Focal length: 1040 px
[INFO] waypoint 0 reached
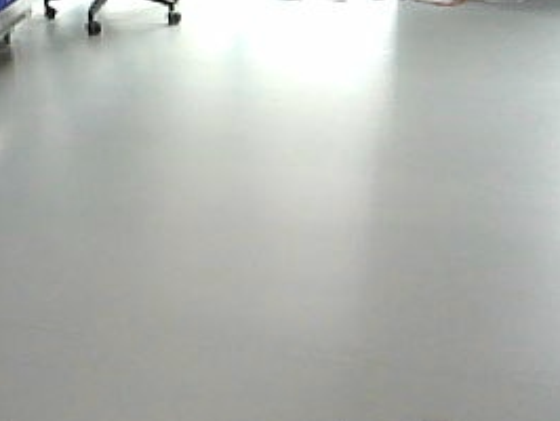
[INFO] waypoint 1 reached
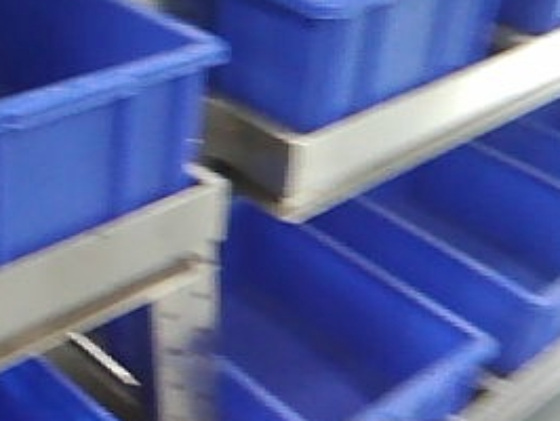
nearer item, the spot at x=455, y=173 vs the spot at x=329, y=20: The spot at x=329, y=20.
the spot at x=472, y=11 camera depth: 1.3 metres.
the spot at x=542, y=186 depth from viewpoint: 1.8 metres.
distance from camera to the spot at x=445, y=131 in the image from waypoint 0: 3.1 metres.
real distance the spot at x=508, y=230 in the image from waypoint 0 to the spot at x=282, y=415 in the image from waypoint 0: 0.9 metres.
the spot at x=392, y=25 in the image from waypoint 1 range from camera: 1.1 metres.
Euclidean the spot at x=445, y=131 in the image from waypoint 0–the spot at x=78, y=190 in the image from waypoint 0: 1.1 metres.
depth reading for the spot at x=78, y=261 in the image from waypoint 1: 0.9 metres.
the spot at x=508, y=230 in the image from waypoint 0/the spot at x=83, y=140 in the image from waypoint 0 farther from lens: The spot at x=83, y=140 in the image from waypoint 0.
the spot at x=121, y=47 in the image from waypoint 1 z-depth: 1.0 metres.
